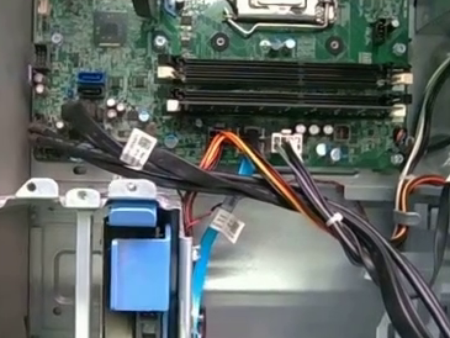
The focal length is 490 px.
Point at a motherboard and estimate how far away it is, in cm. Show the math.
Pixel: (201, 12)
Opposite edges: (33, 30), (408, 30)
Apparent size = 408 - 33 = 375 px
Actual size ≈ 24.5 cm
Depth = focal length · actual size / apparent size = 490 · 24.5 / 375 = 32.0 cm
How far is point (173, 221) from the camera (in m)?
0.189
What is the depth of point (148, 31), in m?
0.314
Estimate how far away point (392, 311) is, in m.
0.226
